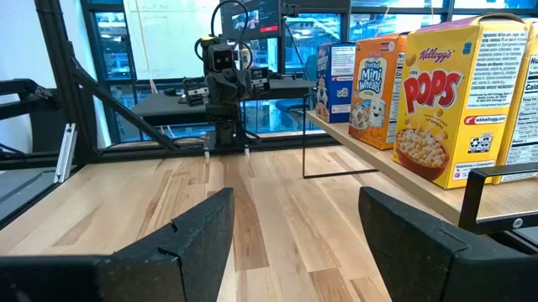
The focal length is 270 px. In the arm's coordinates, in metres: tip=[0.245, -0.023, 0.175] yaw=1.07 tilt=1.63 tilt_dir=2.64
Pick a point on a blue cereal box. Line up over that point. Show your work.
Blue cereal box: at (334, 53)
Spot straight below the gripper: below the picture
Gap right in the picture ≈ 0.077 m
Gap up in the picture ≈ 0.327 m
Picture right, in the arm's axes = (cos(yaw), sin(yaw)) = (cos(1.07), sin(1.07)) = (0.480, 0.877)
Picture up, in the arm's axes = (-sin(yaw), cos(yaw)) = (-0.877, 0.480)
Move = gap right * picture right + gap up * picture up = 0.077 * (0.480, 0.877) + 0.327 * (-0.877, 0.480) = (-0.250, 0.224) m
New position = tip + move = (0.245, -0.023) + (-0.250, 0.224) = (-0.005, 0.201) m
Distance to move = sqrt((-0.250)^2 + 0.224^2) = 0.336 m
Lined up to begin with (within 0.02 m)? 0.336 >= 0.02, so no
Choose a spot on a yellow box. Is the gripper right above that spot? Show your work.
Yellow box: at (518, 152)
Spot straight below the gripper: below the picture
Gap right in the picture ≈ 0.166 m
Gap up in the picture ≈ 0.090 m
Picture right, in the arm's axes = (cos(yaw), sin(yaw)) = (cos(1.07), sin(1.07)) = (0.480, 0.877)
Picture up, in the arm's axes = (-sin(yaw), cos(yaw)) = (-0.877, 0.480)
Move = gap right * picture right + gap up * picture up = 0.166 * (0.480, 0.877) + 0.090 * (-0.877, 0.480) = (0.001, 0.189) m
New position = tip + move = (0.245, -0.023) + (0.001, 0.189) = (0.246, 0.166) m
Distance to move = sqrt(0.001^2 + 0.189^2) = 0.189 m
Lined up (within 0.02 m)? 0.189 >= 0.02, so no
